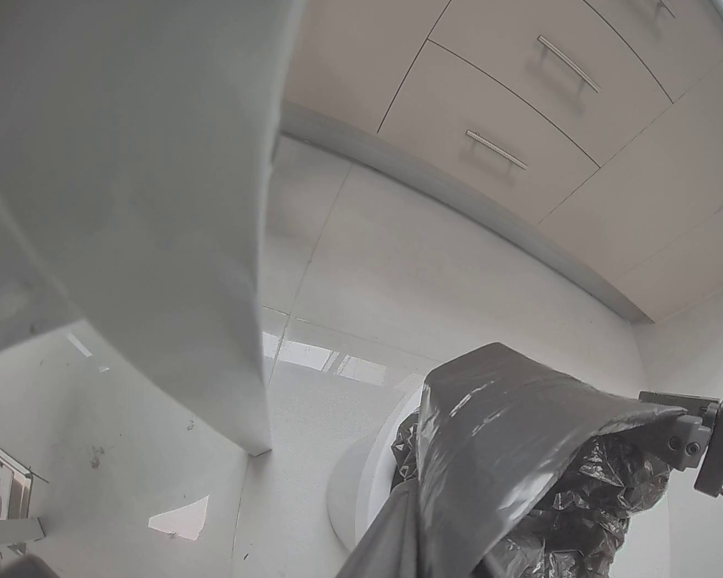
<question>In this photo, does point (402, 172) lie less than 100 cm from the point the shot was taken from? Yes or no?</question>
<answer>Yes</answer>
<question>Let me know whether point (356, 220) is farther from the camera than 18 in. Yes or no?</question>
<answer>Yes</answer>
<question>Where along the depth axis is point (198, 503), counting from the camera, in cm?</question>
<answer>Approx. 25.4 cm</answer>
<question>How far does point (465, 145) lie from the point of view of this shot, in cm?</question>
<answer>Approx. 55.9 cm</answer>
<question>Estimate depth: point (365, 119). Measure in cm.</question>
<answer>Approx. 57.5 cm</answer>
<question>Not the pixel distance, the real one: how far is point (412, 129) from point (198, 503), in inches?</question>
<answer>Approx. 28.4 in</answer>
